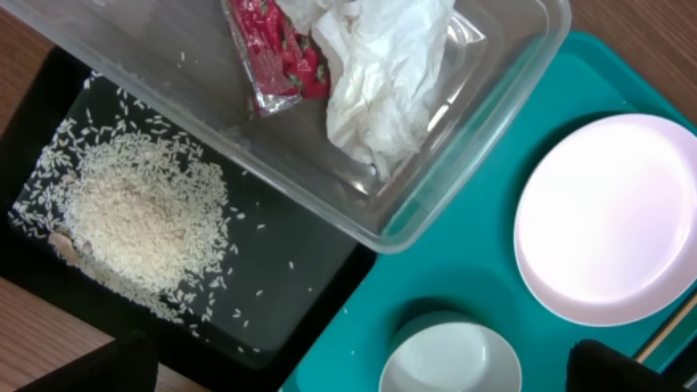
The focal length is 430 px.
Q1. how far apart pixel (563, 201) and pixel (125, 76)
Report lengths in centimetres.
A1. 34.5 centimetres.

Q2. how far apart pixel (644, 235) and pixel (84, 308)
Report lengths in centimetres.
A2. 49.1 centimetres.

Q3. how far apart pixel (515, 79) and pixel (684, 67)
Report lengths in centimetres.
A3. 20.3 centimetres.

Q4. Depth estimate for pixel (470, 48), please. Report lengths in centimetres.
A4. 33.6 centimetres.

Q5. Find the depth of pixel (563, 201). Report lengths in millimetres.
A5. 370 millimetres.

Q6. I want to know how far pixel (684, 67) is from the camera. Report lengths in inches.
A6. 13.9 inches.

